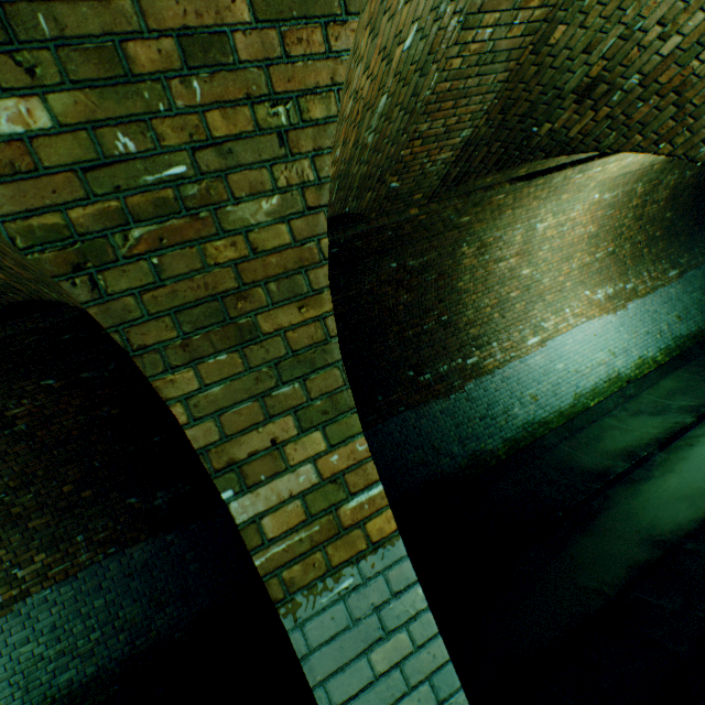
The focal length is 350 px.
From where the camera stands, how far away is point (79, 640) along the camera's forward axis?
15.9 ft

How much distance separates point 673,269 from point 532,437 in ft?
21.3

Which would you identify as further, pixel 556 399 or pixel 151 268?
pixel 556 399

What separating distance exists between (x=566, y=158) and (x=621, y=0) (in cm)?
280

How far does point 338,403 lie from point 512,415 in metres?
6.81

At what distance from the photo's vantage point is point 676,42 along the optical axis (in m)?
2.80

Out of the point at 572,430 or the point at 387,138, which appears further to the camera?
the point at 572,430

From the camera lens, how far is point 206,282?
1.19m

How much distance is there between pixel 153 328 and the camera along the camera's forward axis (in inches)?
45.1

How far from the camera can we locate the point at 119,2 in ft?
3.11

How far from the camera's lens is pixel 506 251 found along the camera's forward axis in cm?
710

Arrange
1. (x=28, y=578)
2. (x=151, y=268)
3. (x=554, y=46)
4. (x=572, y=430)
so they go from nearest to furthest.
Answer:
1. (x=151, y=268)
2. (x=554, y=46)
3. (x=28, y=578)
4. (x=572, y=430)

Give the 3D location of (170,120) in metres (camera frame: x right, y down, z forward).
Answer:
(-0.56, -0.71, 1.07)

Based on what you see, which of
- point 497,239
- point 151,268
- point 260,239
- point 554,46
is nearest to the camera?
point 151,268

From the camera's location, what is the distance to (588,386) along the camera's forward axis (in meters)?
7.76

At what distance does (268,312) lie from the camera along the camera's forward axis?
4.15 ft

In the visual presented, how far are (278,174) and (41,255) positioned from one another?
0.76 meters

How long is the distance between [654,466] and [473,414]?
9.32ft

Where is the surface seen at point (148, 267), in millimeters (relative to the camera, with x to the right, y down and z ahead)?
(-654, -273, 1128)

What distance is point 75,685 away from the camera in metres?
4.71

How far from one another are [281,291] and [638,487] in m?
6.42

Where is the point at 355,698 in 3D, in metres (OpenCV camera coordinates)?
(0.01, 1.12, 1.14)
